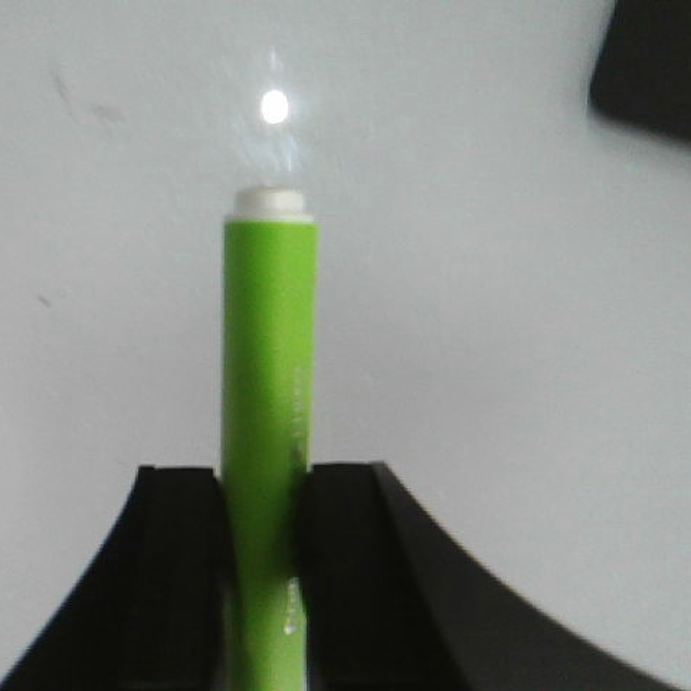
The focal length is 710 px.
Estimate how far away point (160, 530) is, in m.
0.10
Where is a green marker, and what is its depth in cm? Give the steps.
Position in the image: (271, 236)
Edges: (222, 438), (308, 439)
Size in pixels = sqrt((308 - 222)**2 + (439 - 438)**2) = 86 px
Physical size ~ 1.3 cm
Depth = focal length * physical size / size in pixels = 710 * 1.3 / 86 = 10.7 cm
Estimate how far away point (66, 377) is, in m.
0.23
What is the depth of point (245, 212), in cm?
19.4
